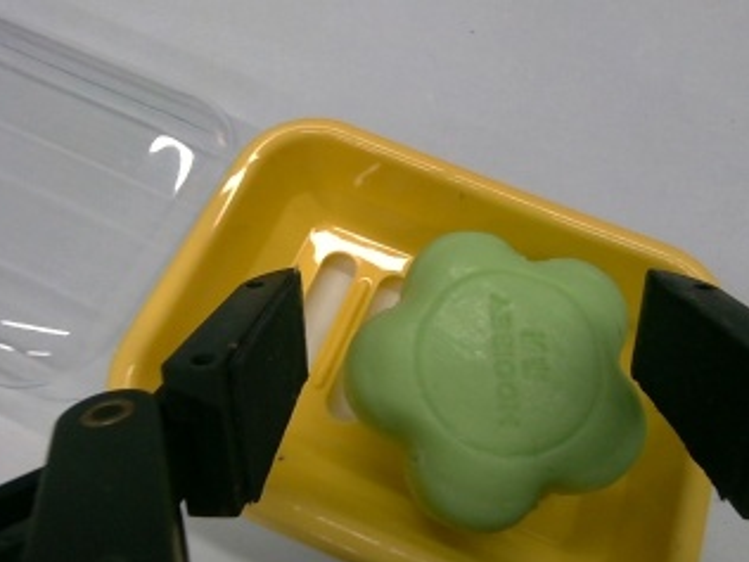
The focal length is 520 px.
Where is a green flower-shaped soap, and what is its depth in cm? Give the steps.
Position in the image: (498, 392)
Opposite edges: (415, 260), (595, 490)
Apparent size = √((595 − 415)² + (490 − 260)²) = 292 px
Actual size ≈ 6.0 cm
Depth = focal length × actual size ÷ apparent size = 520 × 6.0 ÷ 292 = 10.7 cm
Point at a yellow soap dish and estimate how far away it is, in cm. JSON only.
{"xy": [280, 179], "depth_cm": 13.6}
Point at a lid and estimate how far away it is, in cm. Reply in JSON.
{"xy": [43, 238], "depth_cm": 15.5}
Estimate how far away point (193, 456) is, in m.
0.07
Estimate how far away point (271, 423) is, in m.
0.08
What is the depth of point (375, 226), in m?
0.15
